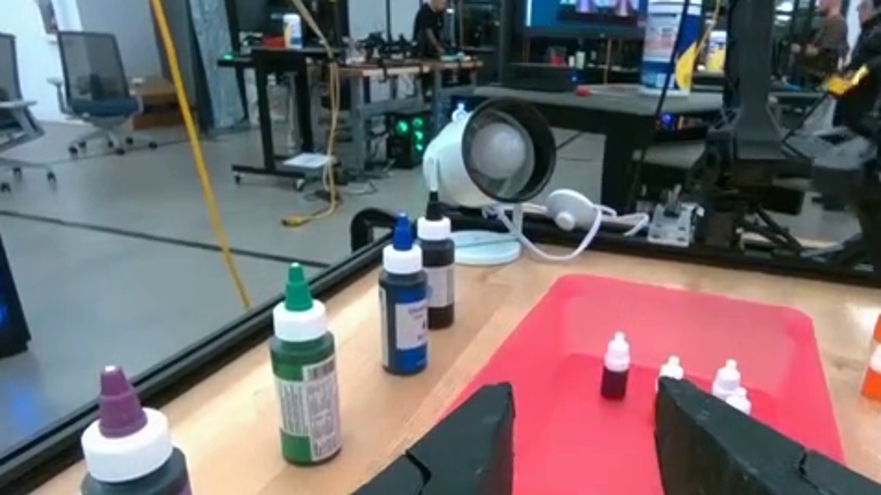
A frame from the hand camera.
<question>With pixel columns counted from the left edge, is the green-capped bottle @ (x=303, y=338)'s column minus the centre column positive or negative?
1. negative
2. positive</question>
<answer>1</answer>
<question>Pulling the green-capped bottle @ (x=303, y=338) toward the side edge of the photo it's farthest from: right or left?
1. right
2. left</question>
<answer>1</answer>
